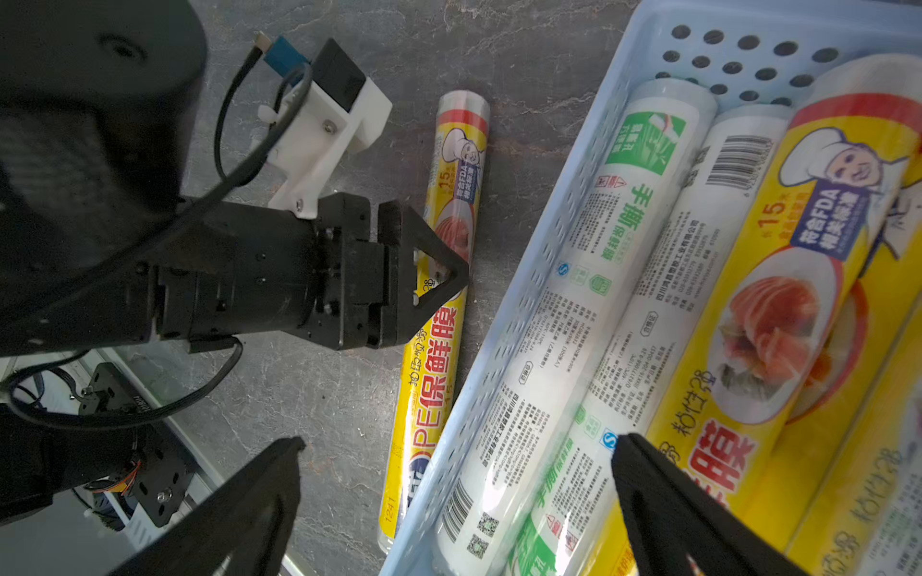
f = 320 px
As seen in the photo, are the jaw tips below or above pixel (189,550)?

above

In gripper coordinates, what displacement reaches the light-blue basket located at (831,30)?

right: 162 mm; up: 116 mm; forward: 109 mm

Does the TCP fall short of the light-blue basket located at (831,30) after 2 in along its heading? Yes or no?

yes

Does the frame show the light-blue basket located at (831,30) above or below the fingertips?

above

